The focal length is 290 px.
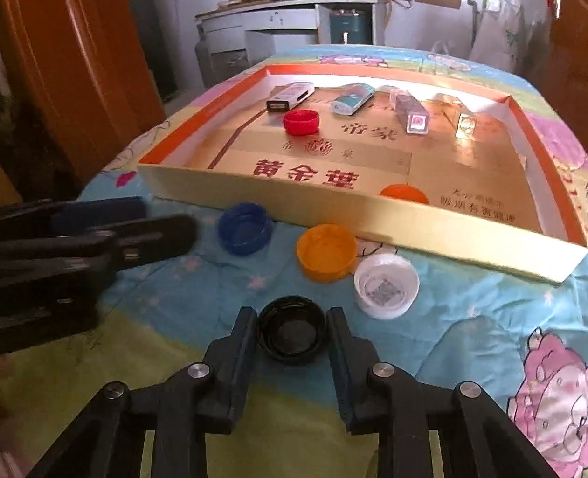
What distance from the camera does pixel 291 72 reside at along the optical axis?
0.314m

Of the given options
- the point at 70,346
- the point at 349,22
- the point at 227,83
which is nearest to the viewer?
the point at 70,346

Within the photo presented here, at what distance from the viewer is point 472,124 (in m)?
0.212

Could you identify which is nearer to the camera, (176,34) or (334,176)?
(334,176)

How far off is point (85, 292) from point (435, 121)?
0.951ft

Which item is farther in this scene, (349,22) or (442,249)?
(349,22)

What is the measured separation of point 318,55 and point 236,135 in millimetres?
351

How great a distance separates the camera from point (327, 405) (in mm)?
103

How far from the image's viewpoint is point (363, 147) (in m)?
0.208

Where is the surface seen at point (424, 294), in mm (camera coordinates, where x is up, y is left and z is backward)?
(-27, -64, -129)

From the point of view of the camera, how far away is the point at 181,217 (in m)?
0.119

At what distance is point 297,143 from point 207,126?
9.6 cm

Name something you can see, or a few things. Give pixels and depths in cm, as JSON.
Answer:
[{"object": "blue cap", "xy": [244, 228], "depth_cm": 16.5}, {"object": "orange cap", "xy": [326, 252], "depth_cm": 14.6}, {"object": "black cap", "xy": [292, 335], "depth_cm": 12.2}, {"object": "white cap", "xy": [386, 280], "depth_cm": 12.9}, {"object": "shallow cardboard tray", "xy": [392, 220], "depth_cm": 13.8}, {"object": "cartoon-print cloth", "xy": [486, 318], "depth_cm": 11.4}]

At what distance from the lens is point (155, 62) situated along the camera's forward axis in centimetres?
210.4

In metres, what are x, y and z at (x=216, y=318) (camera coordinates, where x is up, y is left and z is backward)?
(-0.040, 0.039, -0.137)

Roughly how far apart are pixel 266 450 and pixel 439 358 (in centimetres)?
8.3

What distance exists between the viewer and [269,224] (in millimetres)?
162

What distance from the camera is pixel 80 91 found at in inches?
8.31
